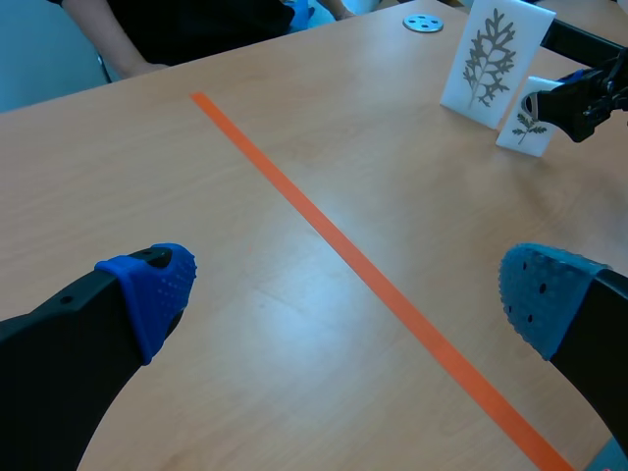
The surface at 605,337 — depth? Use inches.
3.1 inches
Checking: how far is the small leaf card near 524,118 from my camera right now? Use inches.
18.4 inches
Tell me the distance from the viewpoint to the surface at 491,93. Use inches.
19.9 inches
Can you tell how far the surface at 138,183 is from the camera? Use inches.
17.1 inches
